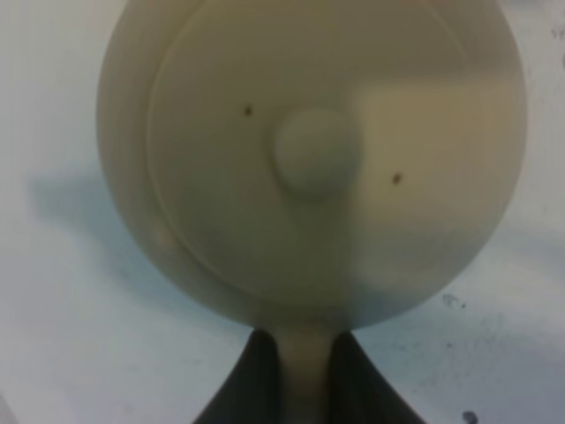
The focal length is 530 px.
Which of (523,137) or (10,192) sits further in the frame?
(10,192)

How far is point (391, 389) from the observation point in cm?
9.1

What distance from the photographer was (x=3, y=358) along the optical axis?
33.0cm

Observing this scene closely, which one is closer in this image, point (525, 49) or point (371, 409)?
point (371, 409)

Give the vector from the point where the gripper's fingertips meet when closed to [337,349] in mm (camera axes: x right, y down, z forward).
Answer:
(7, -3, -16)

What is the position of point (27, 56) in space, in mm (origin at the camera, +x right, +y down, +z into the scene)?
(-117, -71, 243)

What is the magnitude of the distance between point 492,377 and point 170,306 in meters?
0.153

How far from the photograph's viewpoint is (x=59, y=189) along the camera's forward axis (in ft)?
0.874

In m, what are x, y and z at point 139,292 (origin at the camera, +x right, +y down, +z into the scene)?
(-0.076, 0.039, 0.275)

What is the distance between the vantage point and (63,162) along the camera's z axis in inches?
10.20

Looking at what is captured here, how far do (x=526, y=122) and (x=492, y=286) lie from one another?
6.6 centimetres

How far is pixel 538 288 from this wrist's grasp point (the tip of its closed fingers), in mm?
123

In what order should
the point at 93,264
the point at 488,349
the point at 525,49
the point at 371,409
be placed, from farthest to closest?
the point at 93,264, the point at 488,349, the point at 525,49, the point at 371,409

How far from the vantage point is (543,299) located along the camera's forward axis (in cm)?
20.6

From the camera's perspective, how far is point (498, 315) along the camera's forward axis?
21.5 centimetres

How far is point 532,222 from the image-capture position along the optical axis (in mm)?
196

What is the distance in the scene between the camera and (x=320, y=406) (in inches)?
4.19

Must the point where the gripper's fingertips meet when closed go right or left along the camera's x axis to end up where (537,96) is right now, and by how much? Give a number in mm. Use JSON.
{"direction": "right", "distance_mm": 79}

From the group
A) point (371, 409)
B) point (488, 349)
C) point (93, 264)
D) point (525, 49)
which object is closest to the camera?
point (371, 409)

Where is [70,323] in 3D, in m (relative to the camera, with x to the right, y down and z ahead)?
(-0.120, 0.060, 0.299)

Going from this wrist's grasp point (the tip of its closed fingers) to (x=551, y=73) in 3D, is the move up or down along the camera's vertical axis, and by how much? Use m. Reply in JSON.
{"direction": "up", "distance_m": 0.076}

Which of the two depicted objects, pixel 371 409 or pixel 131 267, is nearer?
pixel 371 409

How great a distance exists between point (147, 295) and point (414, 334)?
5.24 inches

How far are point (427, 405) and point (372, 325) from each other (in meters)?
0.052

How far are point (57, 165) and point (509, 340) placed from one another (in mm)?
218

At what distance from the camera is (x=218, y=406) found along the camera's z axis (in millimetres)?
90

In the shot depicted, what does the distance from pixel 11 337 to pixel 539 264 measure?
28.9 centimetres
